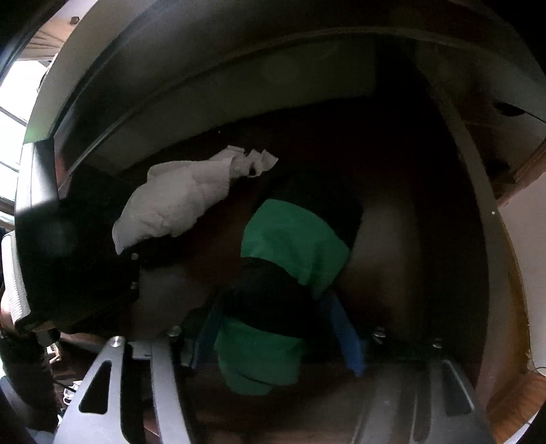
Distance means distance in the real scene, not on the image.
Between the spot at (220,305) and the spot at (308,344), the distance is 0.05 meters.
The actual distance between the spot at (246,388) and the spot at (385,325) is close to 0.09 meters.
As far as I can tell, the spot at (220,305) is 0.11 meters from the camera.
